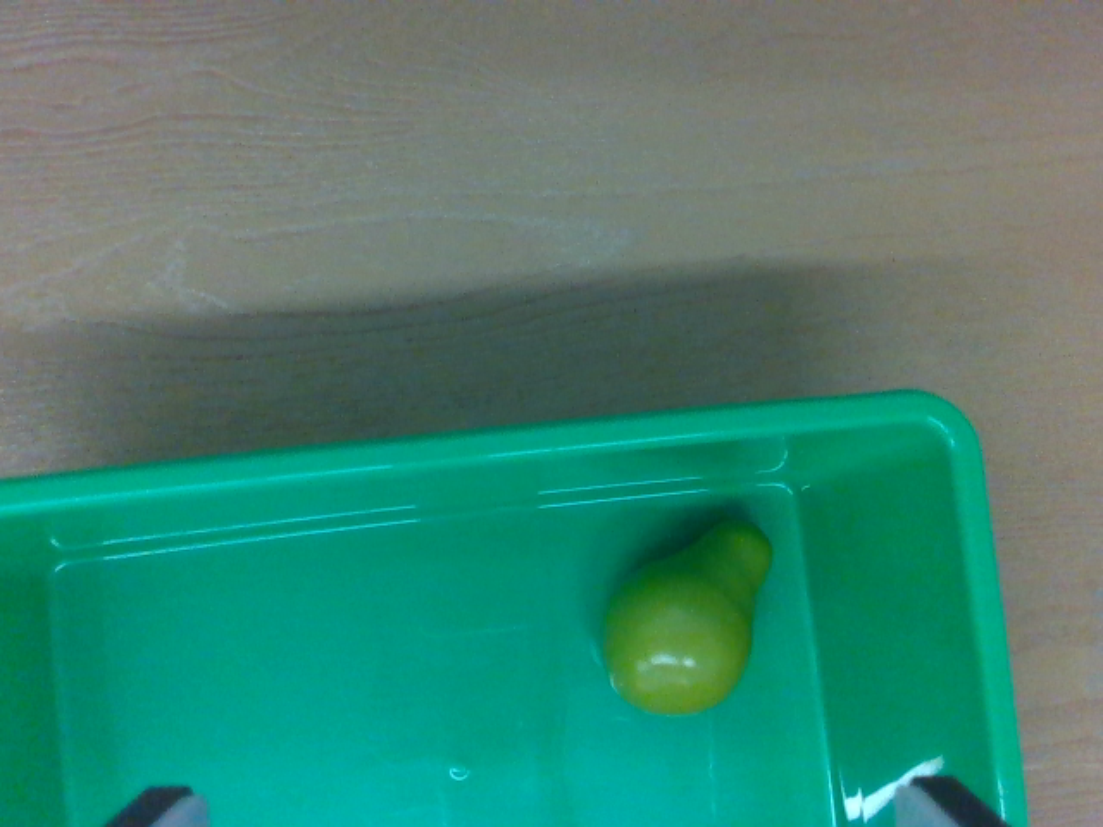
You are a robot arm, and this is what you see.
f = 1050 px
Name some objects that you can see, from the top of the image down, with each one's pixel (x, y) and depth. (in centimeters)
1. green plastic tray: [393, 633], 48.4 cm
2. green pear: [678, 638], 43.2 cm

